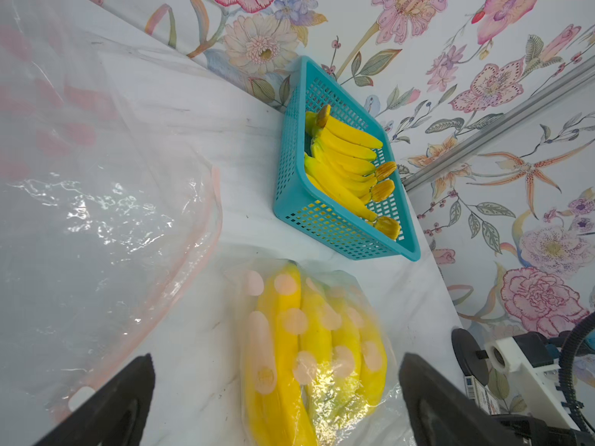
(1) Gripper needs to go left or right to reach the teal basket at column 303, row 207?
Solution: right
(2) Gripper needs to go left or right to reach the bagged banana at column 324, row 403?
Solution: right
(3) tcp to the teal basket at column 303, row 207 along the approach axis, how far
No need to be exact. Say it as you would aloud.
Solution: twenty-six centimetres
(4) Is the bagged banana at column 324, row 403 still farther away than 10 centimetres along the line the tool tip is pointing? True or false?
Solution: false
